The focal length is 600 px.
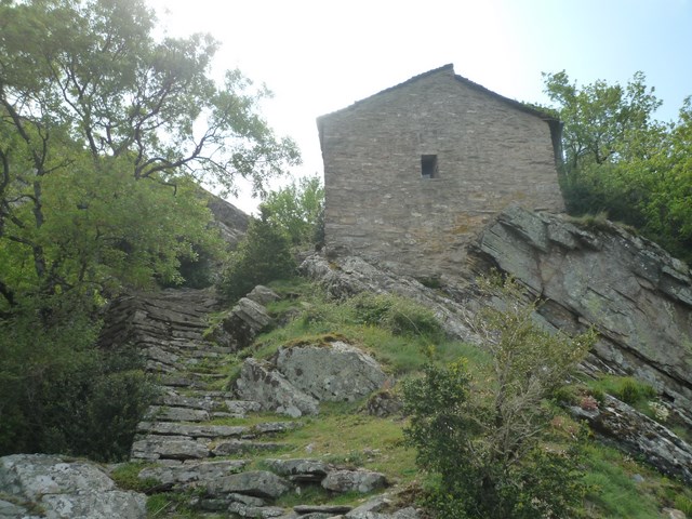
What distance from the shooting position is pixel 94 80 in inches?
566

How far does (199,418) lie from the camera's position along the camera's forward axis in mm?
9297

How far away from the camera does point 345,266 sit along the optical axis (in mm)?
15336

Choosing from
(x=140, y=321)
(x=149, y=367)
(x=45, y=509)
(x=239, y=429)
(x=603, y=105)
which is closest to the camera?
(x=45, y=509)

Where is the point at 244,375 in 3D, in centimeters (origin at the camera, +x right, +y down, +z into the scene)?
(-177, 204, 1055)

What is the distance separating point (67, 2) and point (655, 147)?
68.9 feet

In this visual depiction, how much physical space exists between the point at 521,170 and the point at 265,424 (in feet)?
39.3

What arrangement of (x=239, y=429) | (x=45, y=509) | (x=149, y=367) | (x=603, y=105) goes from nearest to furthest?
1. (x=45, y=509)
2. (x=239, y=429)
3. (x=149, y=367)
4. (x=603, y=105)

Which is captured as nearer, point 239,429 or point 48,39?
point 239,429

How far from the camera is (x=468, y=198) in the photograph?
675 inches

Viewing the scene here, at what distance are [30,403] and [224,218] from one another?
20342 mm

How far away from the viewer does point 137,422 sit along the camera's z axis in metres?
8.41

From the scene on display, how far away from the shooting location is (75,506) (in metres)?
6.26

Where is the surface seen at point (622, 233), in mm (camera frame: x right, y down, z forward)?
(7532, -722, 16391)

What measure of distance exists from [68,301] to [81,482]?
370 centimetres

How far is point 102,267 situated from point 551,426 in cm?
836

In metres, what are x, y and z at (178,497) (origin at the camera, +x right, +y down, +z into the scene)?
(-1.89, 2.69, 6.79)

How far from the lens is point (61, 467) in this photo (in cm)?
682

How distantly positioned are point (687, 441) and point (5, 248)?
13298 mm

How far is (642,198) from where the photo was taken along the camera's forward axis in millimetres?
19359

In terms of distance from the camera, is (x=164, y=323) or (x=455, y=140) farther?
(x=455, y=140)

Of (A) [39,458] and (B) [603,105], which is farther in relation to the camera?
(B) [603,105]

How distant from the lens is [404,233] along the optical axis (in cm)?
1647
